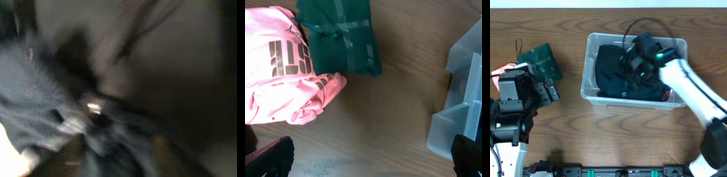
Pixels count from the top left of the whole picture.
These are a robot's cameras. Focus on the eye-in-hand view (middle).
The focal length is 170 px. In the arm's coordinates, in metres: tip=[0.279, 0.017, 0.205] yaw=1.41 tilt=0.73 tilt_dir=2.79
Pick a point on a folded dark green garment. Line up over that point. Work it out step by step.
Folded dark green garment: at (340, 34)
Spot straight below the gripper: (349, 134)
Gap right in the image ≈ -0.025 m
Gap up in the image ≈ 0.170 m
Image right, in the arm's axes = (cos(yaw), sin(yaw)) = (cos(1.41), sin(1.41)) = (0.160, 0.987)
Image up, in the arm's axes = (-sin(yaw), cos(yaw)) = (-0.987, 0.160)
Move = gap right × image right + gap up × image up = -0.025 × (0.160, 0.987) + 0.170 × (-0.987, 0.160) = (-0.172, 0.003) m
New position = tip + move = (0.279, 0.017) + (-0.172, 0.003) = (0.107, 0.020) m
Length of the move = √((-0.172)² + 0.003²) = 0.172 m
Lined up before moving (within 0.02 m)? 0.172 ≥ 0.02, so no
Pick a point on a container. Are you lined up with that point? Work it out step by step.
Container: at (476, 95)
Spot straight below the gripper: (349, 134)
Gap right in the image ≈ 0.145 m
Gap up in the image ≈ 0.049 m
Image right, in the arm's axes = (cos(yaw), sin(yaw)) = (cos(1.41), sin(1.41)) = (0.160, 0.987)
Image up, in the arm's axes = (-sin(yaw), cos(yaw)) = (-0.987, 0.160)
Move = gap right × image right + gap up × image up = 0.145 × (0.160, 0.987) + 0.049 × (-0.987, 0.160) = (-0.025, 0.151) m
New position = tip + move = (0.279, 0.017) + (-0.025, 0.151) = (0.254, 0.168) m
Length of the move = √((-0.025)² + 0.151²) = 0.153 m
Lined up (within 0.02 m)? 0.153 ≥ 0.02, so no
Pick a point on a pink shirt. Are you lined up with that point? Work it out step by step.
Pink shirt: at (275, 65)
Spot straight below the gripper: (349, 134)
Gap right in the image ≈ -0.125 m
Gap up in the image ≈ 0.108 m
Image right, in the arm's axes = (cos(yaw), sin(yaw)) = (cos(1.41), sin(1.41)) = (0.160, 0.987)
Image up, in the arm's axes = (-sin(yaw), cos(yaw)) = (-0.987, 0.160)
Move = gap right × image right + gap up × image up = -0.125 × (0.160, 0.987) + 0.108 × (-0.987, 0.160) = (-0.127, -0.106) m
New position = tip + move = (0.279, 0.017) + (-0.127, -0.106) = (0.152, -0.089) m
Length of the move = √((-0.127)² + (-0.106)²) = 0.165 m
Lined up (within 0.02 m)? 0.165 ≥ 0.02, so no
